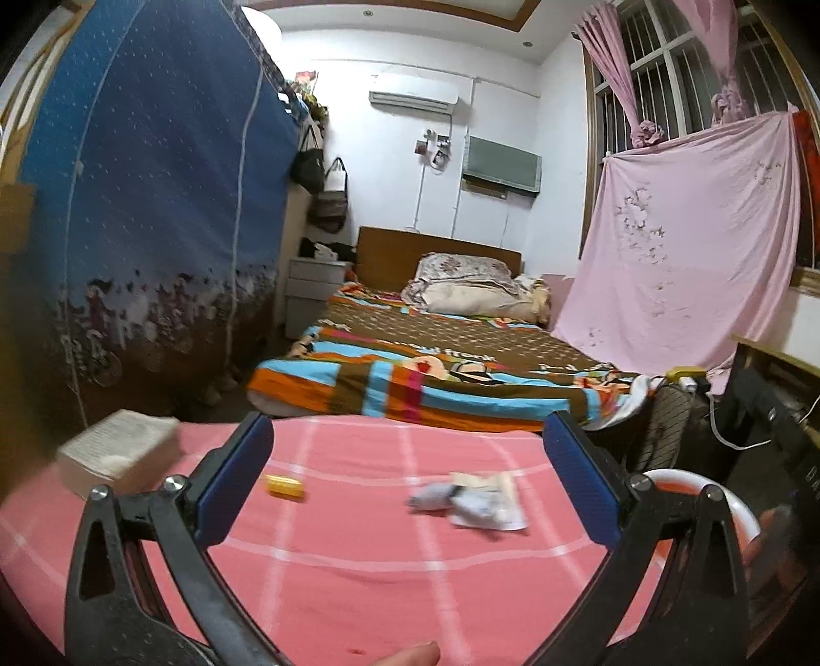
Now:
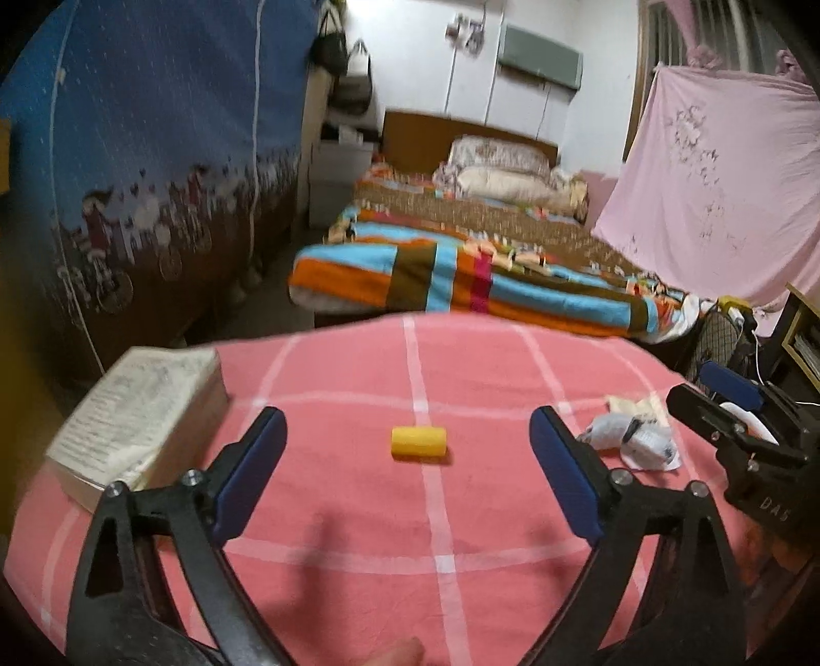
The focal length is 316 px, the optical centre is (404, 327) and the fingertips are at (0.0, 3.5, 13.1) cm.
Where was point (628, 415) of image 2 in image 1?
[450, 484]
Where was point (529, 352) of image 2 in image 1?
[399, 442]
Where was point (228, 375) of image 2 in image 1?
[184, 440]
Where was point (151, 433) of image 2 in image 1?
[130, 453]
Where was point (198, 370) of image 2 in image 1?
[164, 429]
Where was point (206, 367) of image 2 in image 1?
[169, 429]
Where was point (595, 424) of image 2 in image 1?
[420, 491]
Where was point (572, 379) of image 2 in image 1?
[430, 462]
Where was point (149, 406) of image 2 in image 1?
[129, 441]
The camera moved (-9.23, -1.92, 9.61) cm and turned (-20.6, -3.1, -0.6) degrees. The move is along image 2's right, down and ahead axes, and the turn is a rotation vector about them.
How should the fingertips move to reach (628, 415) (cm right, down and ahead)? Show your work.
In image 1: (450, 484)
Lens distortion: too large to triangulate
Depth: about 15.6 cm
Right of the camera: about 14.1 cm
Down from the camera: about 5.6 cm
Offset = (right, down, depth) - fingertips = (14.1, 5.6, 15.6) - (0.0, 3.5, 13.1) = (14.1, 2.1, 2.5) cm
Between the fingers? no
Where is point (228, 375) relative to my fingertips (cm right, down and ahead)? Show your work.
In image 1: (184, 440)
Lens distortion: too large to triangulate
Depth: about 21.2 cm
Right of the camera: about -13.4 cm
Down from the camera: about 3.7 cm
Offset = (right, down, depth) - fingertips = (-13.4, 3.7, 21.2) - (0.0, 3.5, 13.1) = (-13.4, 0.2, 8.1) cm
Between the fingers? no
